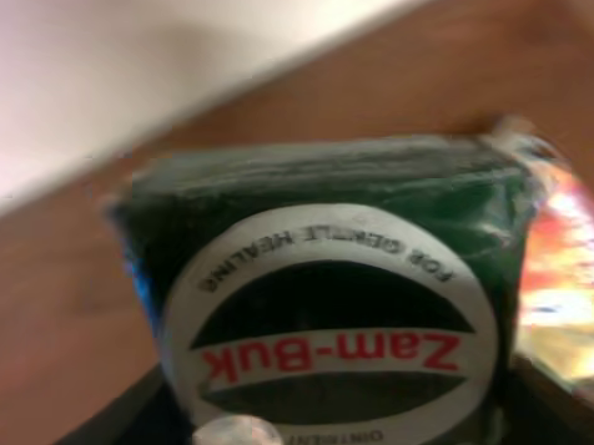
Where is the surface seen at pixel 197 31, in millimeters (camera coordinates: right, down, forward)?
(-86, -167, 360)

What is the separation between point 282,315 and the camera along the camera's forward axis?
6.9 centimetres

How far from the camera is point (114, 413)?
0.222 ft

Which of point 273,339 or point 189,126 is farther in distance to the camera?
point 189,126

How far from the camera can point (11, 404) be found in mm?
278

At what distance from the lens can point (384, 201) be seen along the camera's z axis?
64 mm

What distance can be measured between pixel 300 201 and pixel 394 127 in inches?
12.58

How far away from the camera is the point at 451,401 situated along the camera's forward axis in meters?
0.073

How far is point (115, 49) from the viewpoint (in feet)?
1.139

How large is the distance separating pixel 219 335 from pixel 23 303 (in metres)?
0.288

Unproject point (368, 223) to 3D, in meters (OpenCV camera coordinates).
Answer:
(0.012, 0.000, 0.064)

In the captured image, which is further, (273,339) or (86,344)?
(86,344)

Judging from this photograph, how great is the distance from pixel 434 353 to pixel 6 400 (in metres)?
0.312

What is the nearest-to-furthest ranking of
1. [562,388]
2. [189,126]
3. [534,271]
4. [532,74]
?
[562,388] → [534,271] → [189,126] → [532,74]

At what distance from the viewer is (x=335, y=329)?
0.227 ft

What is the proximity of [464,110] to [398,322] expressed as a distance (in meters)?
0.360

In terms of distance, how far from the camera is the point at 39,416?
277 mm

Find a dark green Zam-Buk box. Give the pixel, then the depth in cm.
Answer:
(332, 286), 6.7 cm
